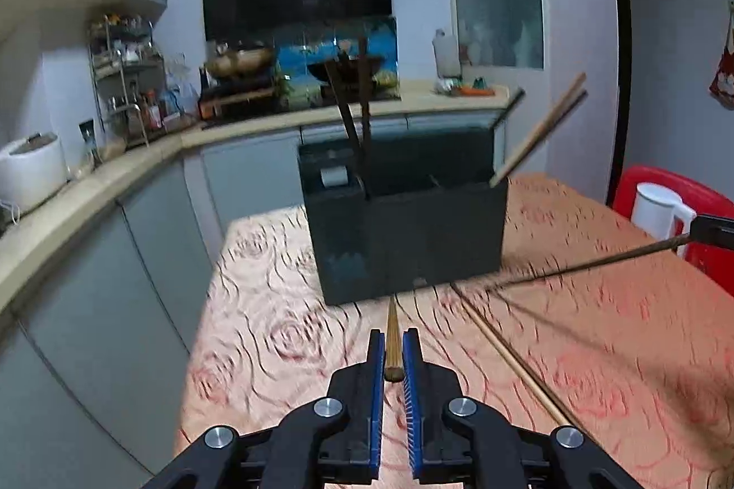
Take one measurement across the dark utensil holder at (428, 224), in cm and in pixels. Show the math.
Real span ≈ 16.2 cm
Edge pixels: (396, 136), (422, 286)
Span in pixels = √((422 - 396)² + (286 - 136)²) = 152 px
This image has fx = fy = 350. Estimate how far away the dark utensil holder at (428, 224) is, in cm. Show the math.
Depth = focal length × real span / span in pixels = 350 × 16.2 / 152 = 37.3 cm
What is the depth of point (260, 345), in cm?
32.0
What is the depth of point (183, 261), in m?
0.995
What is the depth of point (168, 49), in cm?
120.5
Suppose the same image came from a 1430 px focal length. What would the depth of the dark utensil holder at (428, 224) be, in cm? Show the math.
Depth = focal length × real span / span in pixels = 1430 × 16.2 / 152 = 152.4 cm
